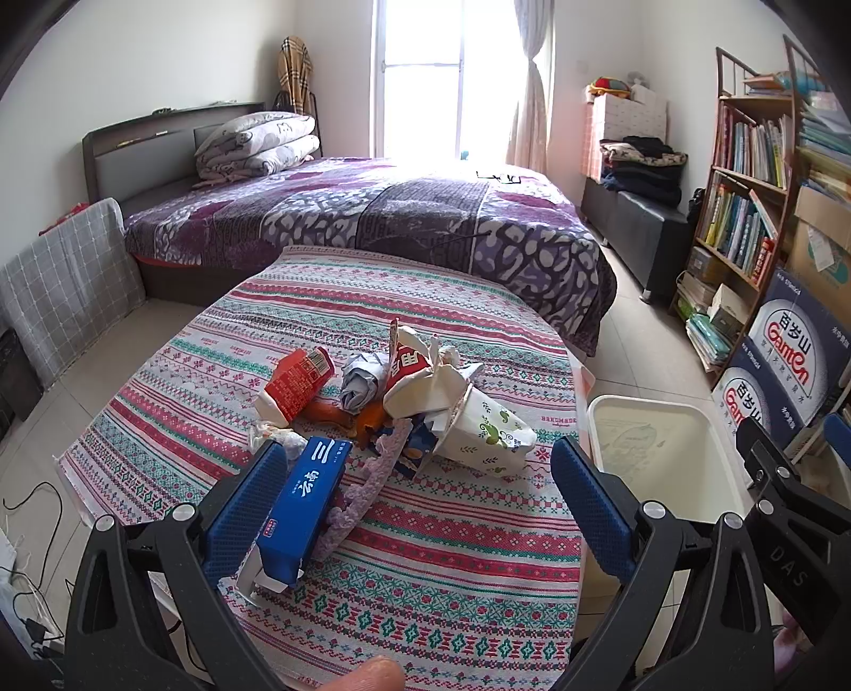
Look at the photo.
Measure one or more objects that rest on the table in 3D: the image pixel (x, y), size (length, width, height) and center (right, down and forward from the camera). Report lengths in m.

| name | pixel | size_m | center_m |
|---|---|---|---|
| white paper cup | [481, 434] | [0.076, 0.066, 0.054] | [0.058, 0.088, 0.284] |

